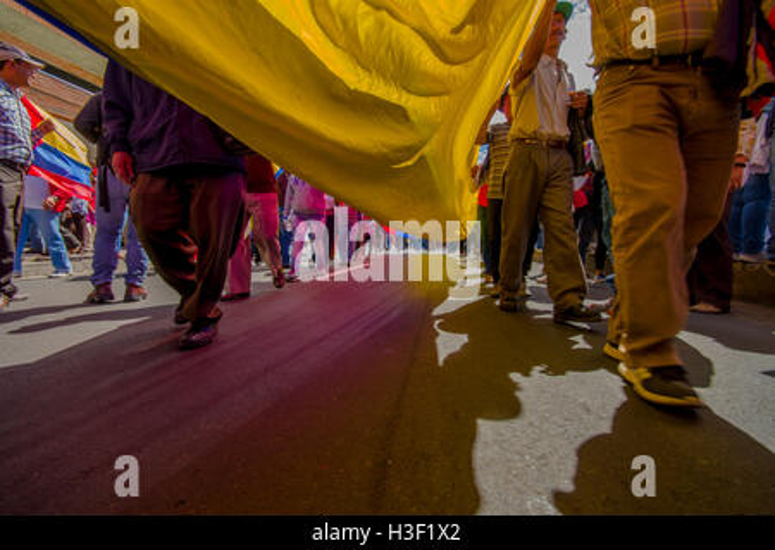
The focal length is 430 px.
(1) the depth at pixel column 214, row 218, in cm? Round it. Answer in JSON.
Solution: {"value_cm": 184}
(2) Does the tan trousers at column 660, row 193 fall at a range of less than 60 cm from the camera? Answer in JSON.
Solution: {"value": false}
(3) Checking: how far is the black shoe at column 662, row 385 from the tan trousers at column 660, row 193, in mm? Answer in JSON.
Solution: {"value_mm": 575}
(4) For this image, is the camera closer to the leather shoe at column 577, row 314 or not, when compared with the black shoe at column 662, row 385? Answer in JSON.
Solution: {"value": false}
